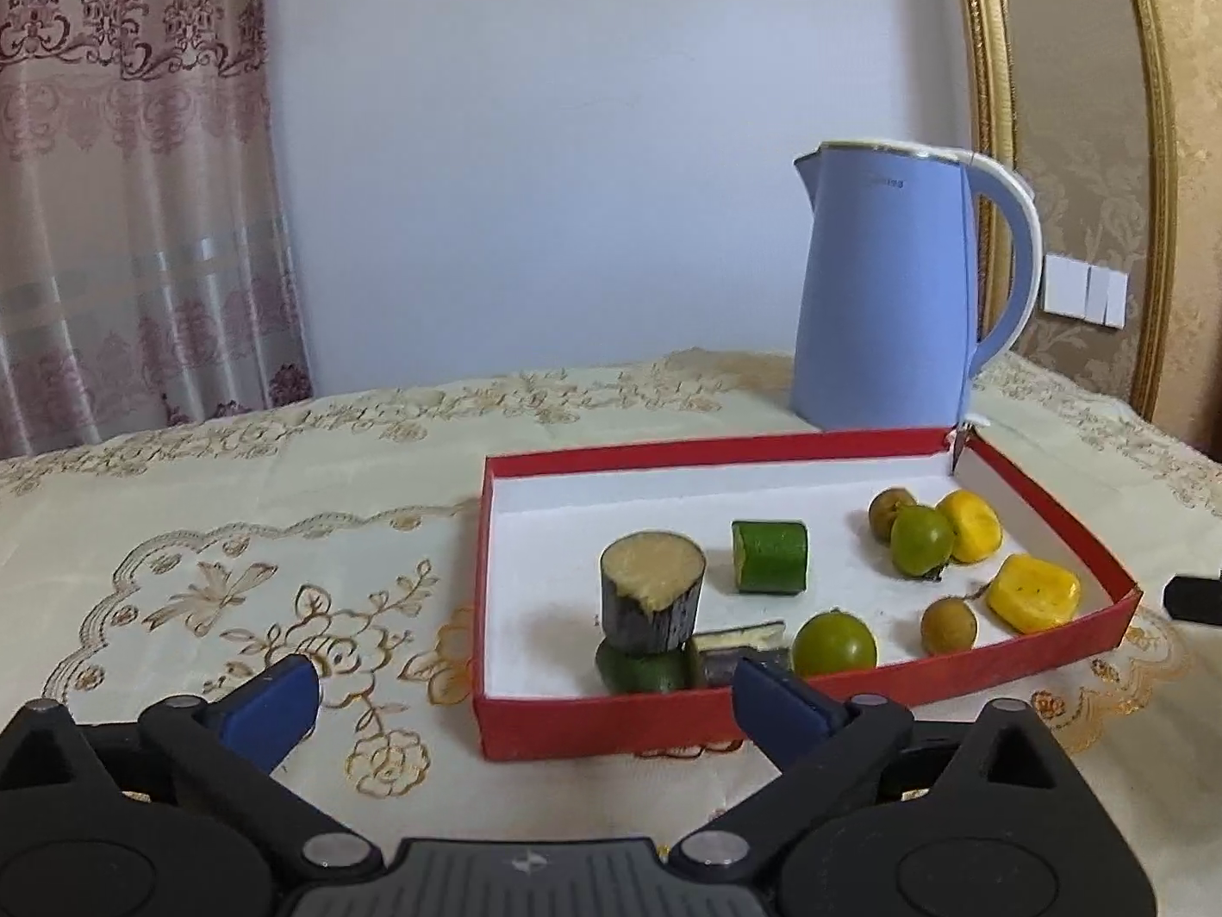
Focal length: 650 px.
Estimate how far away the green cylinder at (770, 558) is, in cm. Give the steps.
Actual span: about 3.4 cm
Edges: (770, 520), (770, 595)
Span in the image = 595 - 520 = 75 px
Distance from the camera = focal length * actual span / span in the image = 650 * 3.4 / 75 = 29.5 cm
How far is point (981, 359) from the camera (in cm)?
40.5
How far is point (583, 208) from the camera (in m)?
1.02
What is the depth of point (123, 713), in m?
0.23
